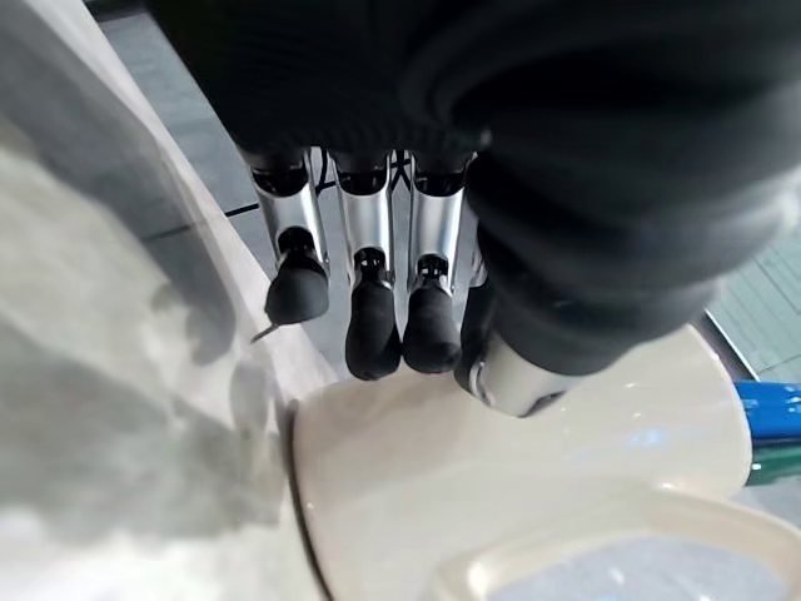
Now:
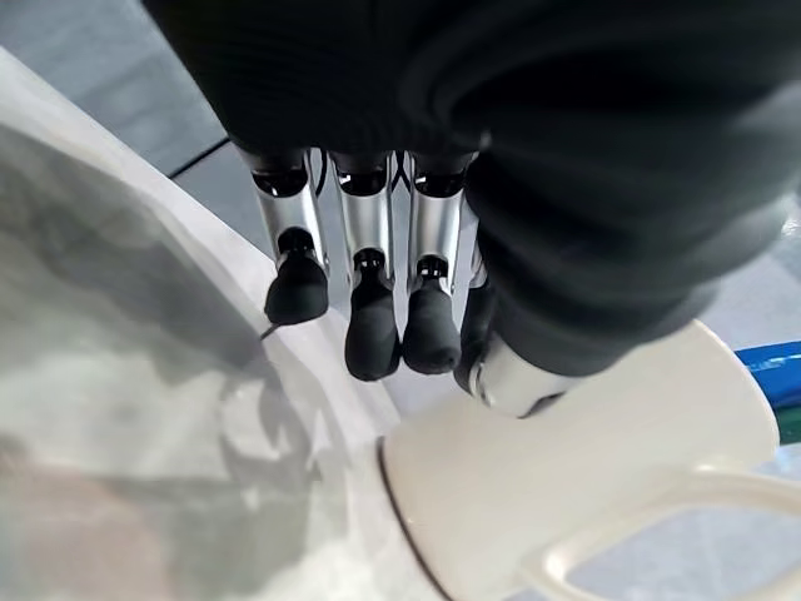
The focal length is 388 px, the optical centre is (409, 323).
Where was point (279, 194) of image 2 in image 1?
on the gripper
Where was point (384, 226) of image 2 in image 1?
on the gripper
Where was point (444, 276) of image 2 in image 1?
on the gripper
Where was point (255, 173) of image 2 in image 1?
on the gripper
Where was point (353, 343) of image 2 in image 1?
on the gripper
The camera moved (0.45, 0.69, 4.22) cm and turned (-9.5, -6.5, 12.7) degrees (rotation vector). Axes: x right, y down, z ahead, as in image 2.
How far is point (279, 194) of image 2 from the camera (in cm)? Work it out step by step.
In image 1: it moves with the camera, so can't triangulate
Depth by eye ≈ 12.3 cm
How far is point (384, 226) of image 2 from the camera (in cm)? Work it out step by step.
In image 1: it moves with the camera, so can't triangulate
Depth by eye ≈ 14.1 cm
